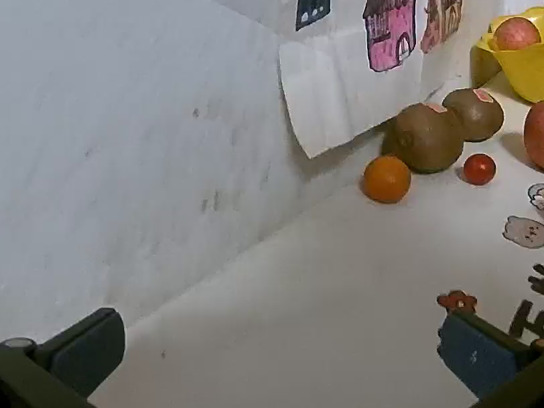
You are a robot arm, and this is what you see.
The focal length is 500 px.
**Question:** Should I tell a person facing the camera to turn to their left from the cherry tomato at pixel (478, 171) to find the small round orange citrus fruit at pixel (388, 179)? Format: JSON
**Answer:** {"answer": "no"}

**Question:** Which way do you tap the cherry tomato at pixel (478, 171), left or right in this view, to close the gap between it and the small round orange citrus fruit at pixel (388, 179)? Format: JSON
**Answer:** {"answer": "left"}

